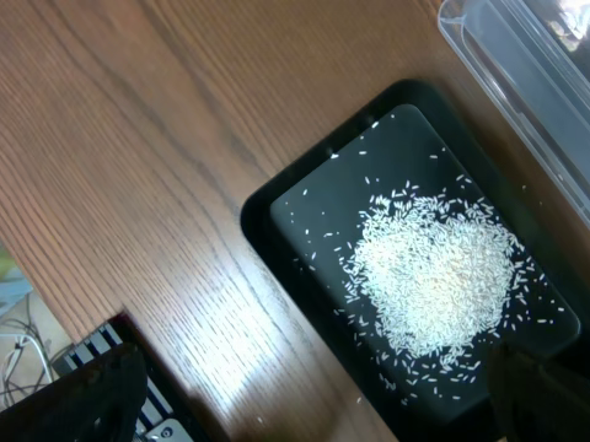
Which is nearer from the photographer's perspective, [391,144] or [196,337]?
[391,144]

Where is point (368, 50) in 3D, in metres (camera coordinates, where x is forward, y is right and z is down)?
(0.342, 0.063, -0.147)

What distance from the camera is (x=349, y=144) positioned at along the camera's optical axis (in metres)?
0.346

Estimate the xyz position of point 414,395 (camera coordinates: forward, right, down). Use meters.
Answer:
(0.348, 0.106, 0.155)

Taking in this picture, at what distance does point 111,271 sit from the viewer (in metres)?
0.395

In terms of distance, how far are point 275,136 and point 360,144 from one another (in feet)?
0.249

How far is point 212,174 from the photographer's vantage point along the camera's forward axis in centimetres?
37.1

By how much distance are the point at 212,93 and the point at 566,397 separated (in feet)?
1.161

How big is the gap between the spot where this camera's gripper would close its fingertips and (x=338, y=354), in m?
0.266

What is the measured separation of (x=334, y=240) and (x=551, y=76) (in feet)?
0.733

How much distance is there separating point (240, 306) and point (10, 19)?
0.358 metres

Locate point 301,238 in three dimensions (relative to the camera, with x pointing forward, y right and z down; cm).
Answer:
(35.8, 0.6, 1.6)

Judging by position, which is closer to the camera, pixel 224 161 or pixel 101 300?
pixel 224 161

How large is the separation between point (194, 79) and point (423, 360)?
1.069 ft

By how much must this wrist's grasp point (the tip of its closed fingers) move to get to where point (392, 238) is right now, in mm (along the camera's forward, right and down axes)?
(249, 82, -18)

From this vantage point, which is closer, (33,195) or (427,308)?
(427,308)

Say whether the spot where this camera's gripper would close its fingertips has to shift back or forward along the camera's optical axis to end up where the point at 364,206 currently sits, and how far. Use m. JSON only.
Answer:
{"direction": "forward", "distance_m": 0.252}

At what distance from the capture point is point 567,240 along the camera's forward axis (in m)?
0.323

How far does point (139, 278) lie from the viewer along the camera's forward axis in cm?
39.0

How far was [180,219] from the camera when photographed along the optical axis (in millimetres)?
379

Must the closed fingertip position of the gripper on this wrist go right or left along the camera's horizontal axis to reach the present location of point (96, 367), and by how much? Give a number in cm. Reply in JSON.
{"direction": "left", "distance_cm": 4.6}

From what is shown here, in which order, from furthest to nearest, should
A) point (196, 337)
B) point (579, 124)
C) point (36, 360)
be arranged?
point (36, 360) → point (196, 337) → point (579, 124)

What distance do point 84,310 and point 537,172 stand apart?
1.439 ft

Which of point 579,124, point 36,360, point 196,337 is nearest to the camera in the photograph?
point 579,124

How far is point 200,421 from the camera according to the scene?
0.387 metres

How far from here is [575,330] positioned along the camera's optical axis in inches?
12.82

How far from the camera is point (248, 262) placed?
370 mm
